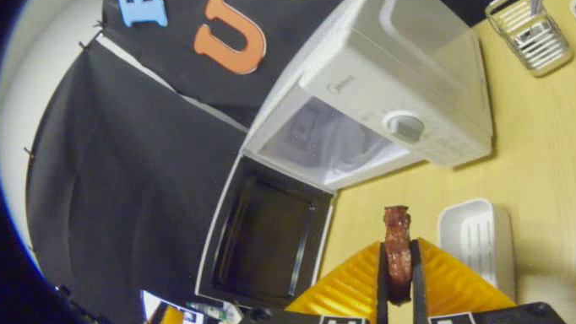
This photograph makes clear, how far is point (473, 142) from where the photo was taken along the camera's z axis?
25.5 cm

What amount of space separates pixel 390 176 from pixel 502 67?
29.6cm

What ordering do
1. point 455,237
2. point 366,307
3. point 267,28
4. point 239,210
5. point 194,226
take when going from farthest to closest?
point 194,226 > point 267,28 > point 239,210 > point 455,237 > point 366,307

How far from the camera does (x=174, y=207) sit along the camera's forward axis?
4.251 feet

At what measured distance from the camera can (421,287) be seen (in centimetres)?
8.9

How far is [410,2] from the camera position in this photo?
0.876 ft

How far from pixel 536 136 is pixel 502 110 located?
0.08 m

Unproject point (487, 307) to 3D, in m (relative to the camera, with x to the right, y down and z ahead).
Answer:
(0.061, 0.063, 0.064)

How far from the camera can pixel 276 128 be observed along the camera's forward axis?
16.27 inches

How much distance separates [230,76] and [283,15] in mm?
383

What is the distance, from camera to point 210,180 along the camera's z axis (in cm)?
117.4

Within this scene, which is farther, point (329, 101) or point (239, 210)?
point (239, 210)

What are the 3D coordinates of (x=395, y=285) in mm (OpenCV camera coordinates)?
(43, 65, 105)

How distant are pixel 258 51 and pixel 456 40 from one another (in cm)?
70.0

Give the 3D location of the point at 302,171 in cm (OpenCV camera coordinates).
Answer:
(3.0, 2.2, 55.4)

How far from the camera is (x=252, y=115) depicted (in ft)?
3.84

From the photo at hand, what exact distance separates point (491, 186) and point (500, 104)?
5.74 inches

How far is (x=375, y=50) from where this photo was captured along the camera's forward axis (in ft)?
0.69

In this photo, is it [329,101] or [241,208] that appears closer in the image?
[329,101]

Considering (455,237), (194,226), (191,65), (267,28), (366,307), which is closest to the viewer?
(366,307)

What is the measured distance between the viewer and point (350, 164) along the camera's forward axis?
20.33 inches

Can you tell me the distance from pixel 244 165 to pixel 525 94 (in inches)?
19.68

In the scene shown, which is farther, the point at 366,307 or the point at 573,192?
the point at 573,192
